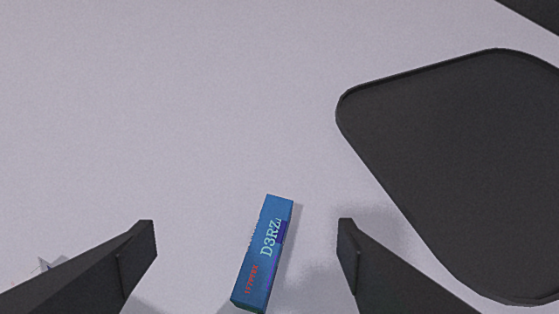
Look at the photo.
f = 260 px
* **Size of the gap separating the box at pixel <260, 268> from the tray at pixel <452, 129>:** 8.9cm
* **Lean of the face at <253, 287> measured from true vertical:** 90 deg
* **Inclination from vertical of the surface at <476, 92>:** 90 deg
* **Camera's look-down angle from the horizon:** 53 deg
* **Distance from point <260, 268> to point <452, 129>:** 24.6cm
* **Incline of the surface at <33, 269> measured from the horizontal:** 27 deg
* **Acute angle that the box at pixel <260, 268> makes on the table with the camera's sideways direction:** 74 deg
